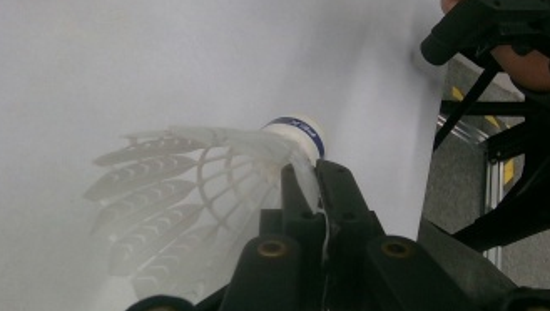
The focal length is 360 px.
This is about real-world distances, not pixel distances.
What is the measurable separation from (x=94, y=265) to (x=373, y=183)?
16.2 centimetres

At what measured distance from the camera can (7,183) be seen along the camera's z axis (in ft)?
0.495

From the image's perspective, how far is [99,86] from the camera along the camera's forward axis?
182mm

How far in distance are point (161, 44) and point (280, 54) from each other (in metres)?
0.075

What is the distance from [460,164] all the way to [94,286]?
1431 mm

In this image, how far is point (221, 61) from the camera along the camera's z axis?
21.8 cm

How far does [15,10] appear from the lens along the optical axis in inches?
7.09

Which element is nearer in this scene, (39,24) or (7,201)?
(7,201)

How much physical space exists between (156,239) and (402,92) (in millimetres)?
205

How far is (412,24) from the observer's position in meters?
0.309

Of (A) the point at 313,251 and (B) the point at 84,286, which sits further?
(B) the point at 84,286

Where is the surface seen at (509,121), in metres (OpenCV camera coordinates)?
(0.925, -0.135, 1.421)

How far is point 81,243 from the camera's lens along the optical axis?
0.153 metres

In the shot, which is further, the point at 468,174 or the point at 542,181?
the point at 468,174

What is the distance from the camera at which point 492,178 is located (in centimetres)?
135.2

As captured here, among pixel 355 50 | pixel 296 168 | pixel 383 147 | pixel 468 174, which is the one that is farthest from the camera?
pixel 468 174

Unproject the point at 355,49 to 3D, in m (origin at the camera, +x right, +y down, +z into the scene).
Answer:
(0.059, -0.078, 0.269)

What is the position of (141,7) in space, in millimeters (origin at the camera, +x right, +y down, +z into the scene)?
(-76, -84, 209)

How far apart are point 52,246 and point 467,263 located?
39.2 centimetres

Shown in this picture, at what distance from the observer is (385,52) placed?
28.2 centimetres

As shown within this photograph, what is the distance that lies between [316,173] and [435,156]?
1.320 meters

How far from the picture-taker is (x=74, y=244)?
0.152 m

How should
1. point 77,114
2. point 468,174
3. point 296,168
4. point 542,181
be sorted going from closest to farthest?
point 296,168 → point 77,114 → point 542,181 → point 468,174
